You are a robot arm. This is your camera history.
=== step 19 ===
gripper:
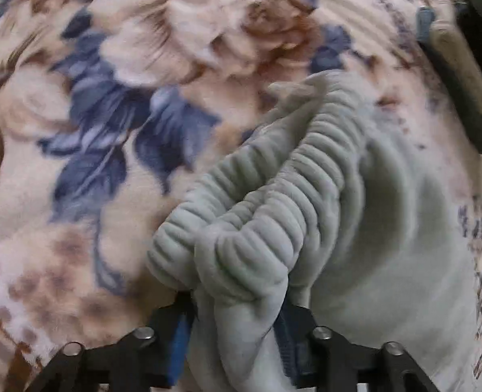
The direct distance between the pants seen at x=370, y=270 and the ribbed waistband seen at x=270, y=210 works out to 8 cm.
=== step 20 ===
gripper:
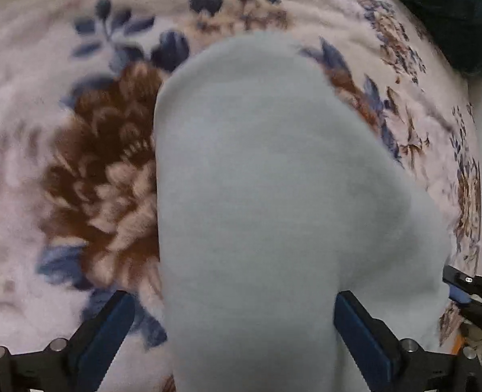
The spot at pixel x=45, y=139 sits 11 cm from the camera.
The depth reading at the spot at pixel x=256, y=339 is 10 cm.
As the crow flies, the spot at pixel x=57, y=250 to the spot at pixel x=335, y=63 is 28 cm.
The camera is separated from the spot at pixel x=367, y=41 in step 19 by 20 cm.
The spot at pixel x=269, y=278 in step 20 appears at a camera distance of 10 cm.
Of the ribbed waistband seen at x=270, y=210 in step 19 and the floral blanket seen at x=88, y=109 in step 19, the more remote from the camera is the floral blanket.
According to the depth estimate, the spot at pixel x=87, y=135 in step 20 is 13 cm from the camera.
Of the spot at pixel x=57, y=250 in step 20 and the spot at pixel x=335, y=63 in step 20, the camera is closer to the spot at pixel x=57, y=250 in step 20.
